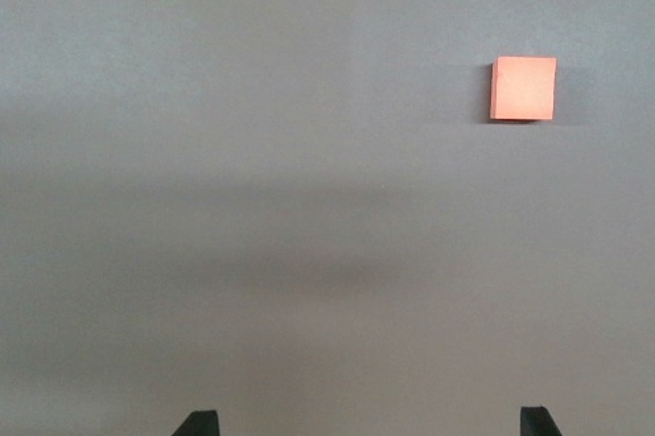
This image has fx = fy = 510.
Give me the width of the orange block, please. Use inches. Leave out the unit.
2.5
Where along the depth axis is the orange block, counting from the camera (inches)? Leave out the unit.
21.0
